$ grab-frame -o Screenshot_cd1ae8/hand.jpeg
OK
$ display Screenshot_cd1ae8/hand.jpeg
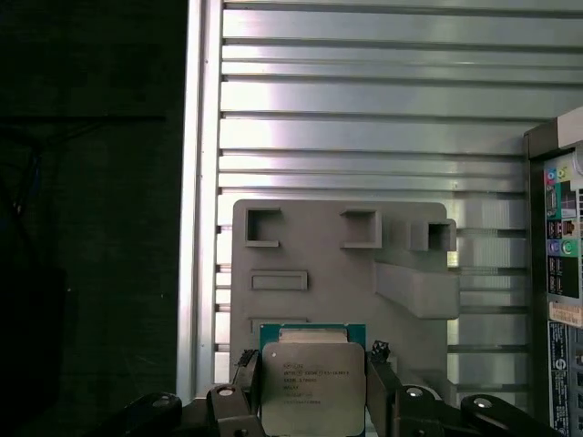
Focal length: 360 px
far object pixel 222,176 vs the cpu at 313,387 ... pixel 222,176
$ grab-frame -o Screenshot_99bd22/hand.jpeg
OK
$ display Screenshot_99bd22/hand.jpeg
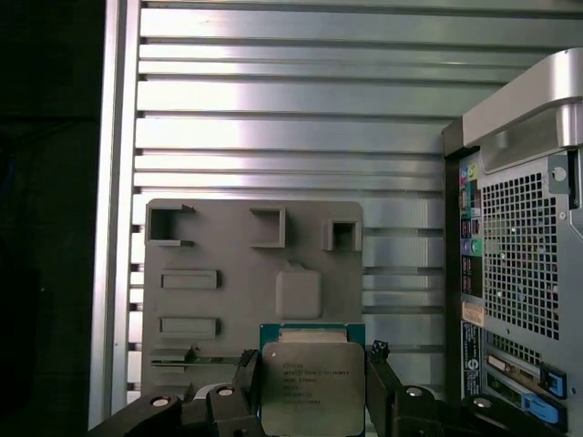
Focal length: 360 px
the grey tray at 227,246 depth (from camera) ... 36.3 centimeters
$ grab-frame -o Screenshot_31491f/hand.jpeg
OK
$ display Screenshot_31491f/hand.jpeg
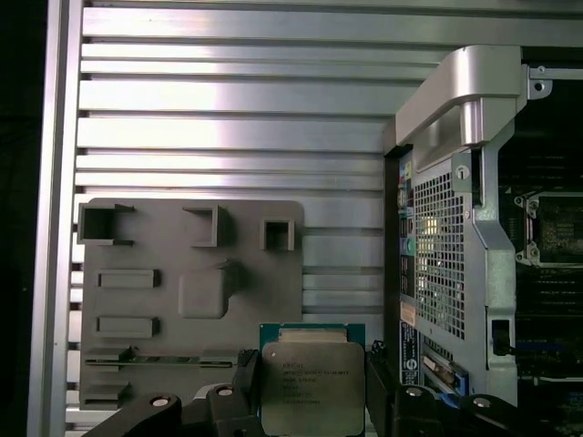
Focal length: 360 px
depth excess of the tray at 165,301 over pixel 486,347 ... 15.8 centimeters
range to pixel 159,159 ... 37.4 centimeters
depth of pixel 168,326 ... 35.8 centimeters
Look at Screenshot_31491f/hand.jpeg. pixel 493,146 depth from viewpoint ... 21.9 centimeters
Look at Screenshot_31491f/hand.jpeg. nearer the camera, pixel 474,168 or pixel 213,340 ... pixel 474,168
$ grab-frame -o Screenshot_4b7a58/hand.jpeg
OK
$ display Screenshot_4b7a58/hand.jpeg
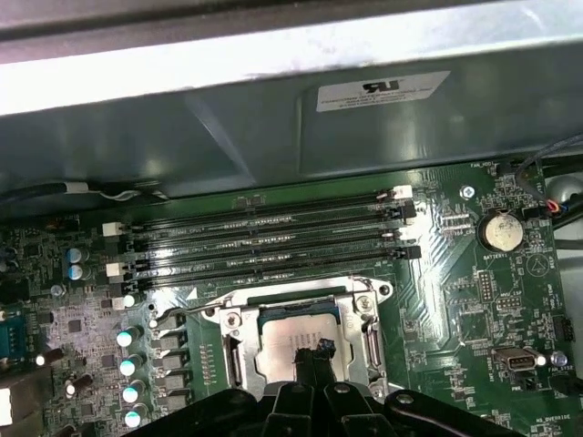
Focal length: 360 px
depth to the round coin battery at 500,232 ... 19.1 centimeters
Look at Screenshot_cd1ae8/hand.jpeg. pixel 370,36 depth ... 38.4 centimeters
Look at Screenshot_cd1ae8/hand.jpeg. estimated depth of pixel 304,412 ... 14.8 centimeters
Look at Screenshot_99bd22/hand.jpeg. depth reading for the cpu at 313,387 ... 14.8 centimeters
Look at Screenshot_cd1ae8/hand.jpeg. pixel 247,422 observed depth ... 9.0 centimeters
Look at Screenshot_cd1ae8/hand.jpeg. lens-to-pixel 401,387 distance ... 11.7 centimeters
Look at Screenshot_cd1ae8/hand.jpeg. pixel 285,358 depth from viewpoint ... 14.9 centimeters
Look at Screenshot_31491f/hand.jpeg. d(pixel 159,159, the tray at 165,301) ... 14.7 centimeters
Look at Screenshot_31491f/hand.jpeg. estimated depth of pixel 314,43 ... 38.1 centimeters
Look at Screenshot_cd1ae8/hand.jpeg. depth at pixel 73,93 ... 123.0 centimeters
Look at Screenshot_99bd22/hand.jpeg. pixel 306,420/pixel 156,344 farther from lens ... pixel 156,344
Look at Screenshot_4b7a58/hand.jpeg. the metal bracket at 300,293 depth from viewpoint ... 19.4 centimeters
